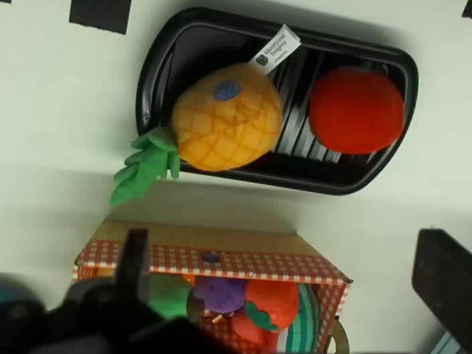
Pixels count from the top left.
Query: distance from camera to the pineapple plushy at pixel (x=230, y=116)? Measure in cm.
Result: 40.5
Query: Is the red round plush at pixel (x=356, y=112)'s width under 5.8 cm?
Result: no
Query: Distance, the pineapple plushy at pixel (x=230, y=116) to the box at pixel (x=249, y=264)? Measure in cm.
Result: 15.3
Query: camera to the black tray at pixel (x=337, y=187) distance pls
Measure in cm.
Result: 50.1
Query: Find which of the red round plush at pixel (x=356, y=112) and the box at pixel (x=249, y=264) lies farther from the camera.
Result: box
